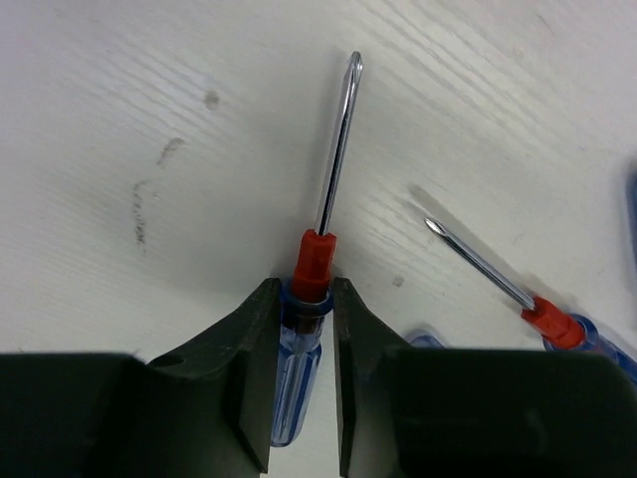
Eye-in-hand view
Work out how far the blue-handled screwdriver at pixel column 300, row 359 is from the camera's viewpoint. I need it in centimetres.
roughly 14.8 cm
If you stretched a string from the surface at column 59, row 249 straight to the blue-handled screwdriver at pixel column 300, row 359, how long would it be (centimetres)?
roughly 9.7 cm
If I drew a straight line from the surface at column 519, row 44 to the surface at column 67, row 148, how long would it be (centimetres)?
roughly 14.4 cm
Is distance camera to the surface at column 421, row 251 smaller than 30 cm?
yep
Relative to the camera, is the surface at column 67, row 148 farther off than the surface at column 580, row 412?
yep
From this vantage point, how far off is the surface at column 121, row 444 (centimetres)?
roughly 4.0 cm
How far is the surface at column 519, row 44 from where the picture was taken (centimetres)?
roughly 11.5 cm
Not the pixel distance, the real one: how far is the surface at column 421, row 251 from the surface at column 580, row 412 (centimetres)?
roughly 11.6 cm
